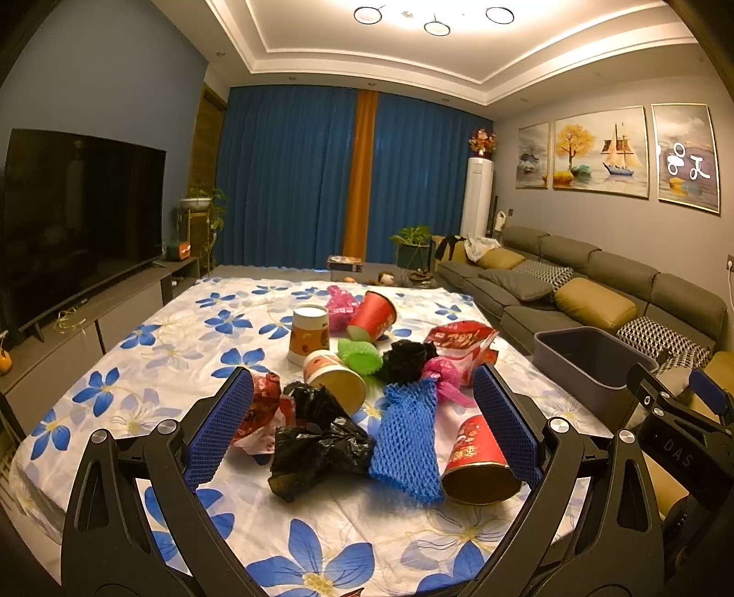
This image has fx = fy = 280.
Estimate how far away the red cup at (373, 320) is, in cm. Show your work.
Real size ≈ 6.3 cm
Edges: (356, 311), (388, 328)
Size in pixels = √((388 − 356)² + (328 − 311)²) = 36 px
Distance = focal length × real size / size in pixels = 280 × 6.3 / 36 = 49.0 cm
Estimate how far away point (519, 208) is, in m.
2.81
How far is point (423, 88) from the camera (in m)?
2.61
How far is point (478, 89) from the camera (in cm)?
256.5
